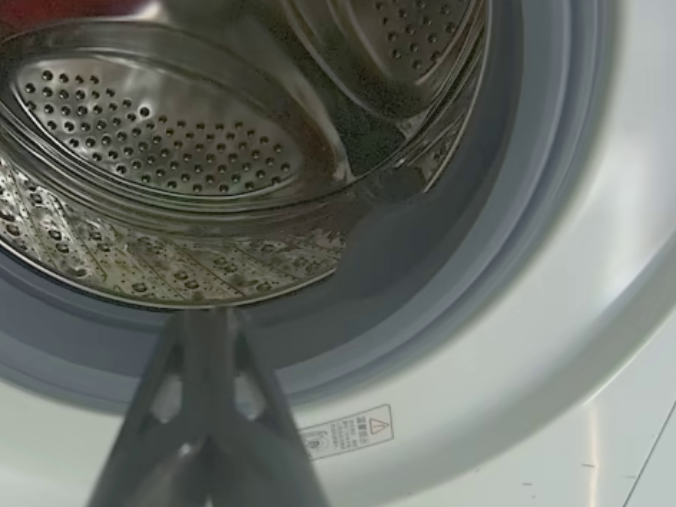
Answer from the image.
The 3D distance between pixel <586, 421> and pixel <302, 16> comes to 19.0 inches.
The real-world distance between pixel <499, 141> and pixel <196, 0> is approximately 18.8 inches.
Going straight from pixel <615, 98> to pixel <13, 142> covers 22.2 inches.
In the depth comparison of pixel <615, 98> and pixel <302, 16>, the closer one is pixel <615, 98>.
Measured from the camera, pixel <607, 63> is 11.5 inches away.
